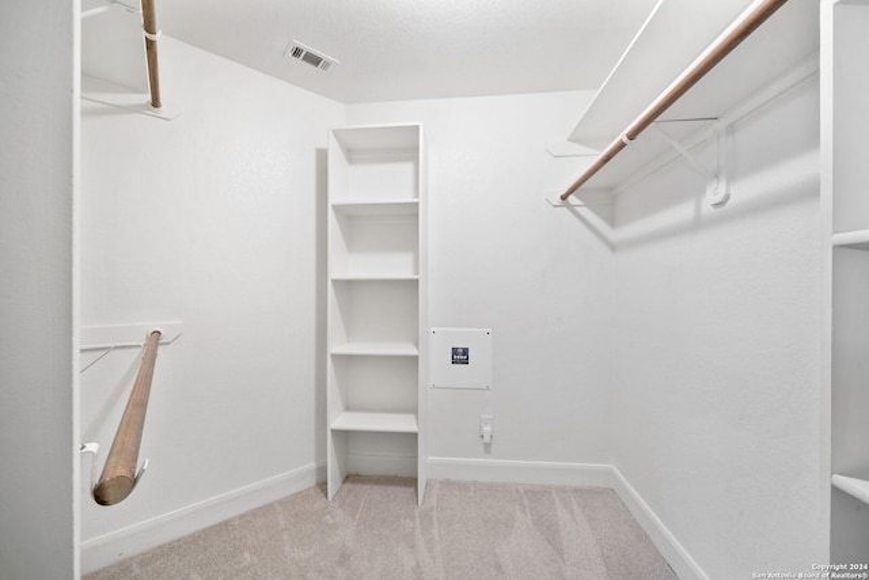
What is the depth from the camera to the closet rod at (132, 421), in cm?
57.1
